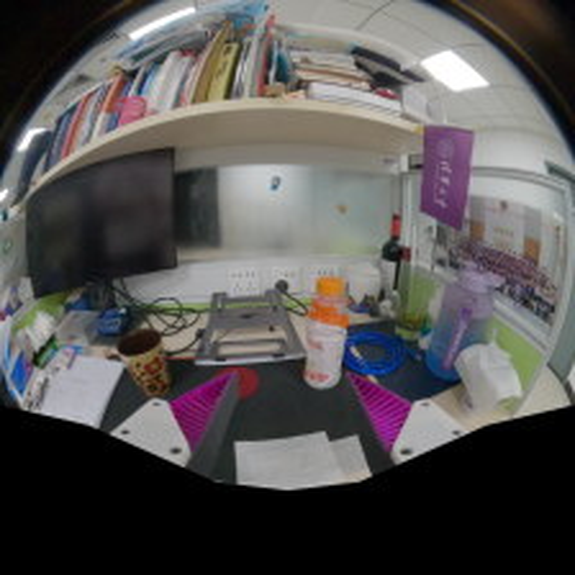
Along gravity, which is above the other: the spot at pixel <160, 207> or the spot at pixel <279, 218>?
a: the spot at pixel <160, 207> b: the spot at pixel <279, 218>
a: the spot at pixel <160, 207>
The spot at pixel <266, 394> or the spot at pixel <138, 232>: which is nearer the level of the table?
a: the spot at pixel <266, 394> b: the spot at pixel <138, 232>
a: the spot at pixel <266, 394>
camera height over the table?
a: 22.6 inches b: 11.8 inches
b: 11.8 inches
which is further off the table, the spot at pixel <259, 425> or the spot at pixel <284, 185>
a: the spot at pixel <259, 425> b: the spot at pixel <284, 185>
b: the spot at pixel <284, 185>
